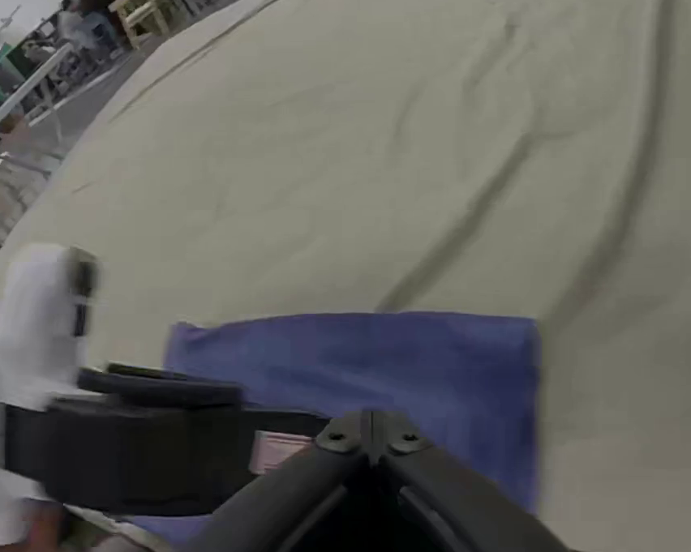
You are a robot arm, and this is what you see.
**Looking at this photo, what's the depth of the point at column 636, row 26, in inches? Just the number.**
15.0

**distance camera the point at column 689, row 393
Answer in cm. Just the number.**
20.3

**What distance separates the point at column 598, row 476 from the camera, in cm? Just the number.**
20.8

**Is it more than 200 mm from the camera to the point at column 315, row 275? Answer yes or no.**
yes

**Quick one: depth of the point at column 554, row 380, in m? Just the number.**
0.252

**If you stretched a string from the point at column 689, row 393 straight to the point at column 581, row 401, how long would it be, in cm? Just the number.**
6.3

